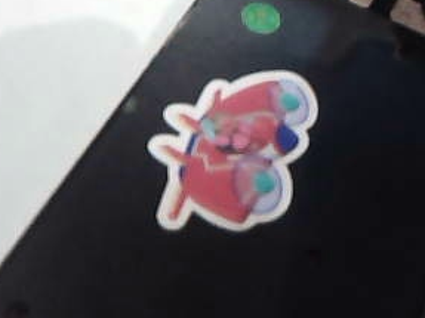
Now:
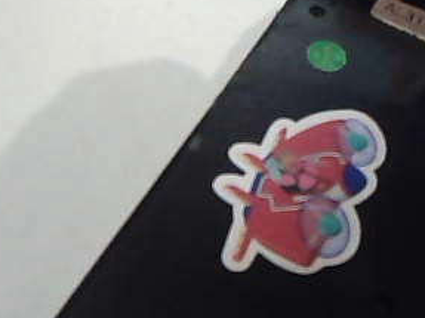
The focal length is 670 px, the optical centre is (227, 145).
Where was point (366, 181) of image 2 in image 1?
[298, 140]
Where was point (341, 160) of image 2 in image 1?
[274, 120]
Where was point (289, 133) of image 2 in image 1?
[224, 94]
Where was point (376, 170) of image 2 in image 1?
[308, 130]
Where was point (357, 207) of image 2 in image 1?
[289, 166]
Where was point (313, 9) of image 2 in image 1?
out of view
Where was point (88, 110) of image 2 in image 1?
[22, 66]
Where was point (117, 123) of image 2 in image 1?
[52, 80]
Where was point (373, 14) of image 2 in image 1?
out of view
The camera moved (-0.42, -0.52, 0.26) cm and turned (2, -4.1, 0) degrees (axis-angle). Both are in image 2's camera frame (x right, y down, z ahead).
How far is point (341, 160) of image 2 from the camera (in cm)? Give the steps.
In image 1: (274, 120)
Lens distortion: small
Corrected for the turn = (274, 120) rotated by (-2, 4.1, 0) degrees = (322, 143)
Parallax in x = 322 − 341 = -19 px
Pixels from centre = 322 − 227 = 95 px
Depth = (focal length × move right − pixels from centre × move ahead) ÷ parallax = (670 × (-0.42) − 95 × 0.26) ÷ (-19) = (-281.4 − 24.7) ÷ (-19) = -306.1 ÷ (-19) = 16.1 cm
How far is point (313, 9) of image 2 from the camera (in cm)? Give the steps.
In image 1: out of view, so can't triangulate
Depth by eye ≈ 17.9 cm
